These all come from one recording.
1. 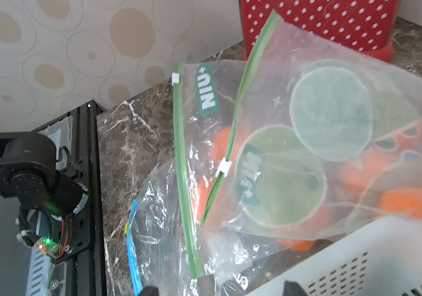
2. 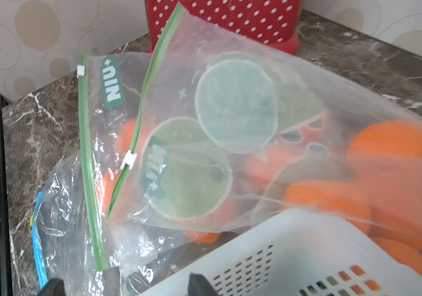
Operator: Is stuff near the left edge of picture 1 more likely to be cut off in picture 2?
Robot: yes
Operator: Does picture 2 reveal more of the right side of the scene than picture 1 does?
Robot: yes
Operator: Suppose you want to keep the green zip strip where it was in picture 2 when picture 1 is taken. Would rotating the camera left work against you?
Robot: yes
